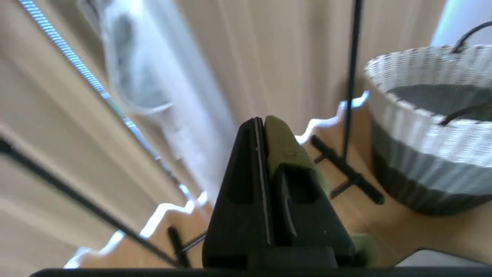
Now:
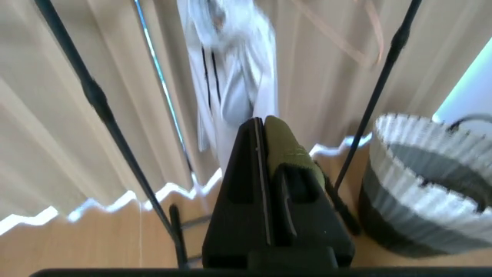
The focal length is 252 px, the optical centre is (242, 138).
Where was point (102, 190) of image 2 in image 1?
[89, 235]
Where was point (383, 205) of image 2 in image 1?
[403, 162]
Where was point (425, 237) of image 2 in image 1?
[464, 185]
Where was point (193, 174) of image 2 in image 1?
[182, 186]
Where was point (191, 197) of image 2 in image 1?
[189, 211]
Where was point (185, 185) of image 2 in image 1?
[177, 200]
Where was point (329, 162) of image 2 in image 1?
[329, 133]
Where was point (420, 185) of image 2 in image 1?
[440, 125]
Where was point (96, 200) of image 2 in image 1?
[87, 247]
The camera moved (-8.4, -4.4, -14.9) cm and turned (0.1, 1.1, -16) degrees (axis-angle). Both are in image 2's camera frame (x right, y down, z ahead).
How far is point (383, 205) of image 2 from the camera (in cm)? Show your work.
In image 1: (403, 162)
Lens distortion: small
Without the rotation = (403, 162) rotated by (-0.1, -1.1, 16) degrees = (384, 204)
Parallax in x = 384 - 383 = 1 px, too small to triangulate
Depth ≈ 91.1 cm
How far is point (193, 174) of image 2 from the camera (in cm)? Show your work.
In image 1: (182, 186)
Lens distortion: small
Without the rotation = (182, 186) rotated by (-0.1, -1.1, 16) degrees = (166, 168)
Parallax in x = 166 - 193 = -27 px
Pixels from centre = 166 - 242 = -76 px
Depth = (focal length * move right - pixels from centre * move ahead) / parallax = (252 * (-8.4) - (-76) * (-14.9)) / (-27) = (-2116.8 - 1132.4) / (-27) = -3249.2 / (-27) = 120.3 cm
